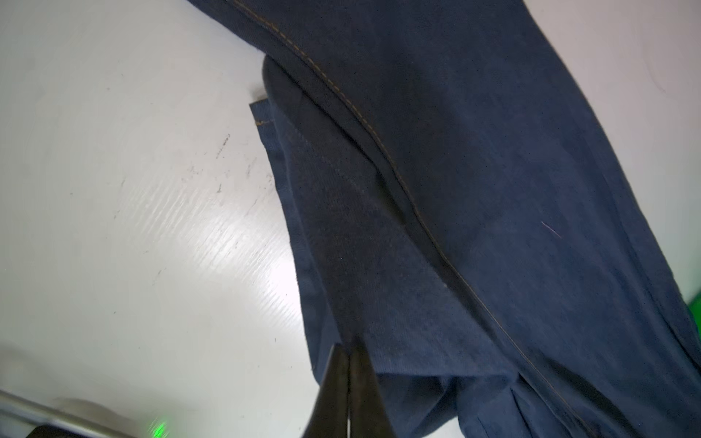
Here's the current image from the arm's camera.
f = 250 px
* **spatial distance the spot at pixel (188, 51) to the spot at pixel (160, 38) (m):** 0.02
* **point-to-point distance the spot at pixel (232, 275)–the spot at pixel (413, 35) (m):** 0.23
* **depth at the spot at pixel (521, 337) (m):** 0.25
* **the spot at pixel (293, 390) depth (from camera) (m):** 0.26
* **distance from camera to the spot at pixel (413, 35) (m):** 0.17
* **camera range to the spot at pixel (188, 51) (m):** 0.16
